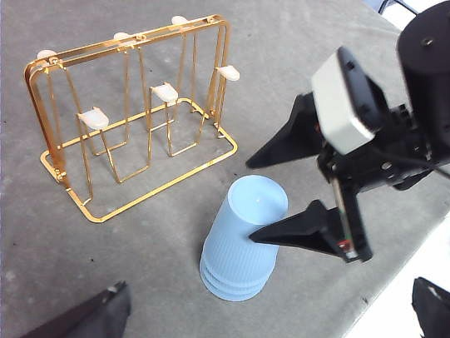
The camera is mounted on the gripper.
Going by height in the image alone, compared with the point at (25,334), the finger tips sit higher.
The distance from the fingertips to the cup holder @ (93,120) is 30 centimeters.
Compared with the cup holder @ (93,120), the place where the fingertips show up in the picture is lower.
